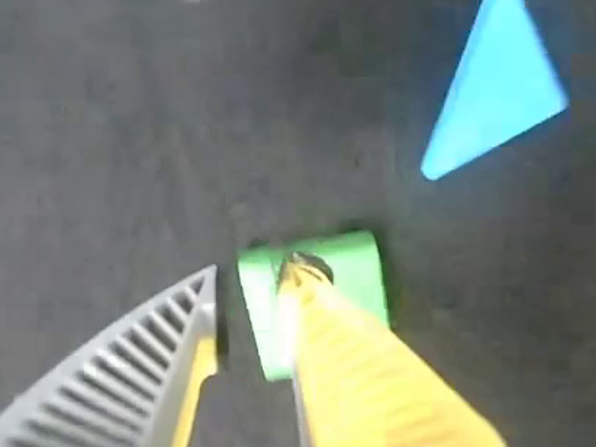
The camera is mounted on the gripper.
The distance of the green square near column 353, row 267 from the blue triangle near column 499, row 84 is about 5 cm.
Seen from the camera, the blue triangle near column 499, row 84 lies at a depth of 15 cm.
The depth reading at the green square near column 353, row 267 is 16 cm.
